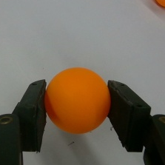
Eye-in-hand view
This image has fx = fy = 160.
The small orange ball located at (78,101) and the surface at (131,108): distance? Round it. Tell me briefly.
roughly 2 cm

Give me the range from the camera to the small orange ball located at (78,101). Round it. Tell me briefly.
7 cm, roughly.

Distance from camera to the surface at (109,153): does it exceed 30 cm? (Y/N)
N

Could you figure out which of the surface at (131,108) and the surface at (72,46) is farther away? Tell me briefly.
The surface at (72,46) is farther.

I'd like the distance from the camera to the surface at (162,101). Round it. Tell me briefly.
Roughly 17 cm.

